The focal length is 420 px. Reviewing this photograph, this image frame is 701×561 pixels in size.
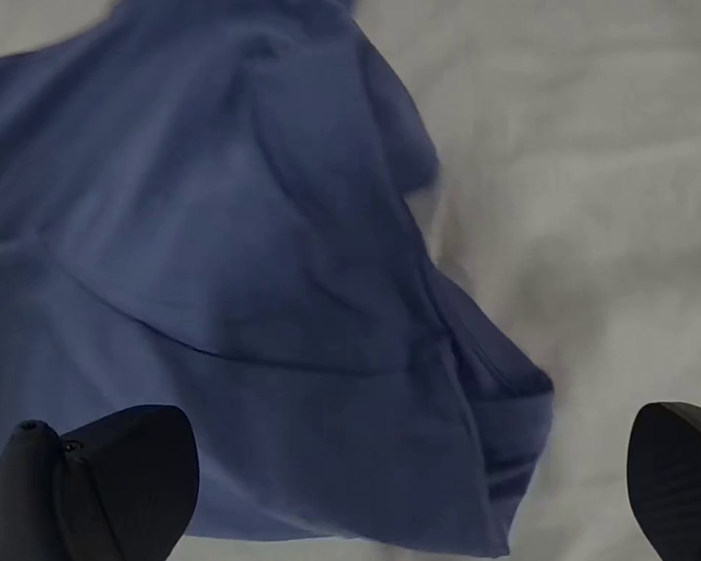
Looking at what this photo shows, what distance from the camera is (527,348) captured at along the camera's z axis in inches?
6.29

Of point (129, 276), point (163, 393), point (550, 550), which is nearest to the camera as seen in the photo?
point (550, 550)

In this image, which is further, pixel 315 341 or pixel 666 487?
pixel 315 341

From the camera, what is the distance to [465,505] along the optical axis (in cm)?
14.0

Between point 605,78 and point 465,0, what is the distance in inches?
4.38

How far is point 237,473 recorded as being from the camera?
15.3 cm

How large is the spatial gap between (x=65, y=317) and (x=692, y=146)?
0.354 m

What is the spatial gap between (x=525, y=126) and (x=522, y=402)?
0.136m

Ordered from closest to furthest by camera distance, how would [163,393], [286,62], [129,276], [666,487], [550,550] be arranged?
1. [666,487]
2. [550,550]
3. [163,393]
4. [129,276]
5. [286,62]

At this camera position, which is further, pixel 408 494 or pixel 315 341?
pixel 315 341

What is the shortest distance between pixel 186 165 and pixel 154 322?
84 millimetres

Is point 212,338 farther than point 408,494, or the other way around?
point 212,338

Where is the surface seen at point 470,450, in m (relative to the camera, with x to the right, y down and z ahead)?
(0.043, 0.065, 0.147)

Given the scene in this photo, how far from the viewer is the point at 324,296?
0.178 meters

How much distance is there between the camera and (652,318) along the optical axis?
6.05 inches

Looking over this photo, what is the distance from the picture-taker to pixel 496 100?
0.199 m

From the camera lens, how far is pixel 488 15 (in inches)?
8.81

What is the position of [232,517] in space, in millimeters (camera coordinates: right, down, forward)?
(-51, 97, 153)

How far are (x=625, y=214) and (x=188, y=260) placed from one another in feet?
0.693

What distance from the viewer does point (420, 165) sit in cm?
19.0

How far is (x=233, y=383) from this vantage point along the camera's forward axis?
0.170 metres

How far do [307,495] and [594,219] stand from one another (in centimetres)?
17.3

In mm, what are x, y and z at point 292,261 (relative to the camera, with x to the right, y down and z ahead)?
(-26, -8, 184)
